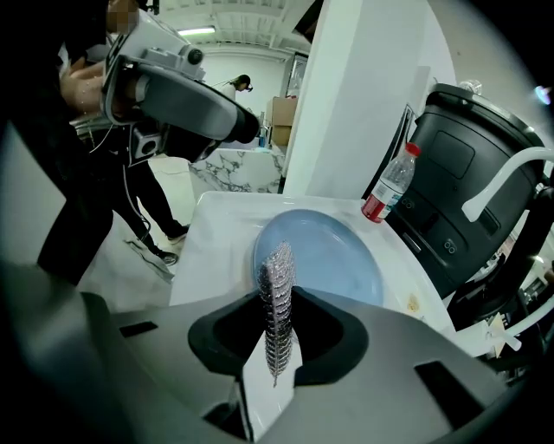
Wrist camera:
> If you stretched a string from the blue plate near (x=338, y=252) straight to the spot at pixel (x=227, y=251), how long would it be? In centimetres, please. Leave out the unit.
22.1
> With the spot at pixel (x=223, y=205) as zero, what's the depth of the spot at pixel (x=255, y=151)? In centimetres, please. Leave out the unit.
30.6
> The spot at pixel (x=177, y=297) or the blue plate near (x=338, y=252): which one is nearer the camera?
spot at pixel (x=177, y=297)
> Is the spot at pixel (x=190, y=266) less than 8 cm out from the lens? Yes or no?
no
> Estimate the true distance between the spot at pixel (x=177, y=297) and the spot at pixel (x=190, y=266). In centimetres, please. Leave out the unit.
4.6
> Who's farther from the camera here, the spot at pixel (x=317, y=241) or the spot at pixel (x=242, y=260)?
spot at pixel (x=317, y=241)
